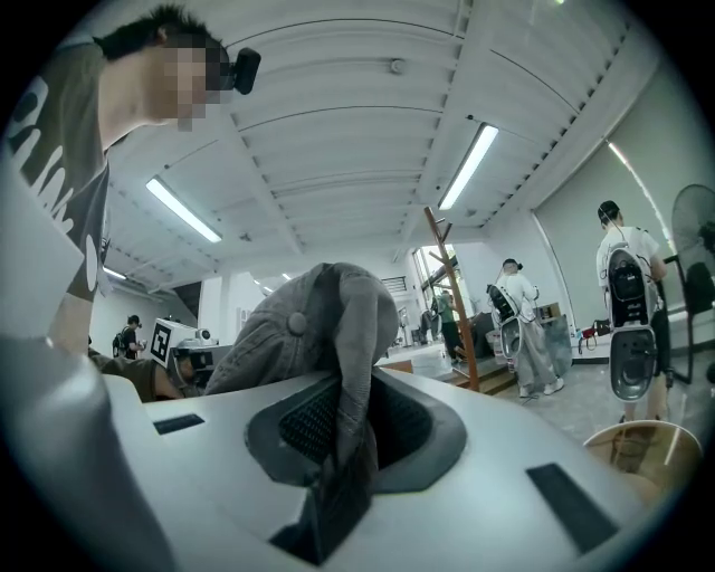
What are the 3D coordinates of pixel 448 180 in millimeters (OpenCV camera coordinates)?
(1219, -1414, 1907)

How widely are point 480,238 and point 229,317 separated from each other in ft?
17.593

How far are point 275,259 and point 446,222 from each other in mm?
3316

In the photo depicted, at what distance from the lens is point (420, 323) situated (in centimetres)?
640.6

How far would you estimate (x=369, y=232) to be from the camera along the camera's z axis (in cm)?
297.9

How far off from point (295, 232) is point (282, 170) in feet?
3.875

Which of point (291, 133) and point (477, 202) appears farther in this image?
point (477, 202)

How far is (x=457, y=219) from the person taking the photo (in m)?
2.852

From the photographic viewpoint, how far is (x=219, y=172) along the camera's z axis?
130.1 cm

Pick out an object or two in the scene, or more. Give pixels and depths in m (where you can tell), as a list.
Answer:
- coat stand [456, 292]: 0.649 m
- cap [317, 317]

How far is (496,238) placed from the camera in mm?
2871

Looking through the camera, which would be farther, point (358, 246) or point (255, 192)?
point (358, 246)

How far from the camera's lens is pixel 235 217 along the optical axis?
1987 mm

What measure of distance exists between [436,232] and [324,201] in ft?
5.964

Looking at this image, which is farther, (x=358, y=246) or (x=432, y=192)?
(x=358, y=246)

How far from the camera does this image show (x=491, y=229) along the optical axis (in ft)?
9.700

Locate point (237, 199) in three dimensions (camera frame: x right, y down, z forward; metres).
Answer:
(-1.519, -1.079, 1.725)

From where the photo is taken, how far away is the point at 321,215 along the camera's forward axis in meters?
2.325
